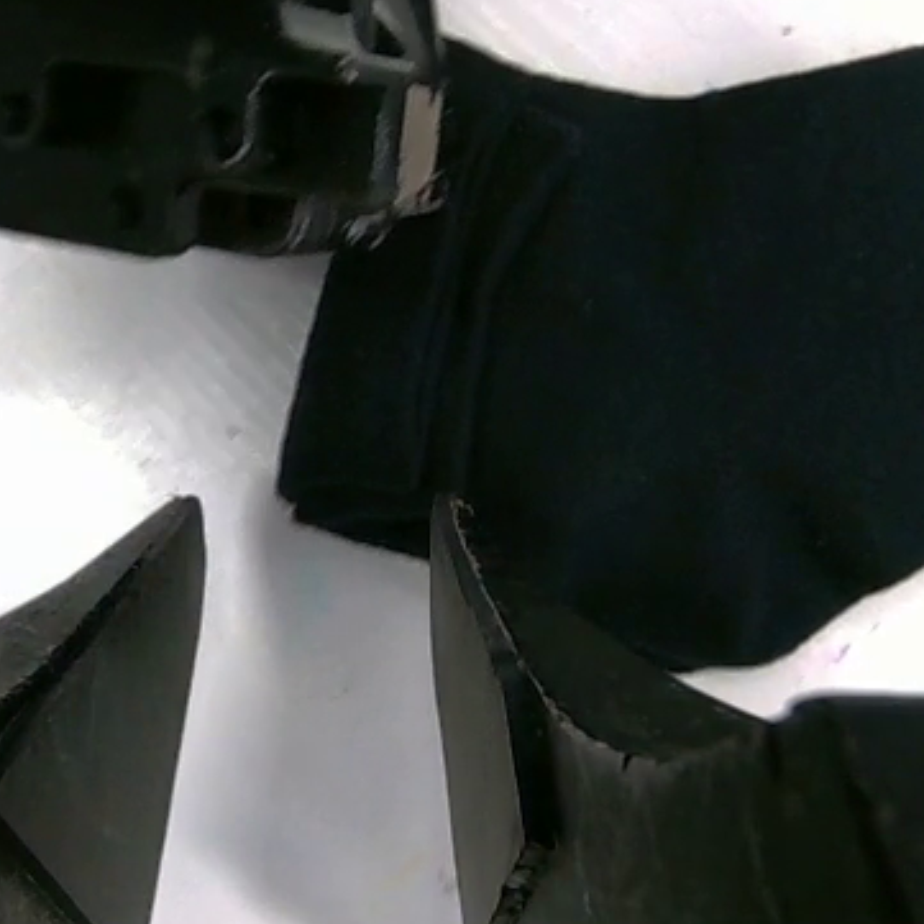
Centering the tool tip on the partly black knitted sock calls for a sideways translation of 72 millimeters right.
Looking down the gripper's axis, the fingertips are behind the partly black knitted sock by 36 millimeters.
